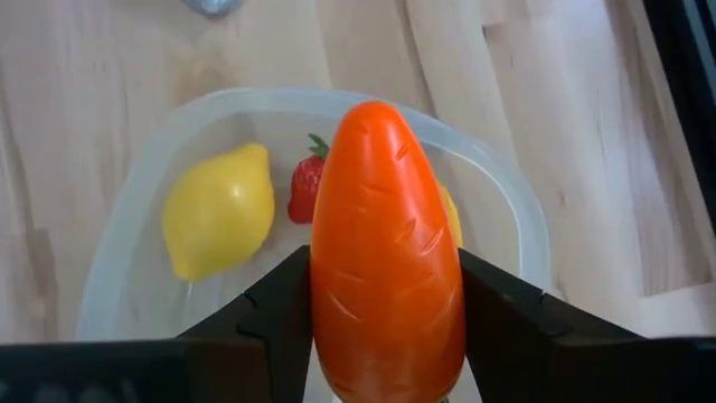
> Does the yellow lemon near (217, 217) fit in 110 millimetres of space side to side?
yep
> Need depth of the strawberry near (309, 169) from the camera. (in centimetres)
approximately 16.1 centimetres
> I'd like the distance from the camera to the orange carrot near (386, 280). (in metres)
approximately 0.078 metres
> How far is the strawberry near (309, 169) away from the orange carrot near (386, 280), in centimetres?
approximately 9.2 centimetres
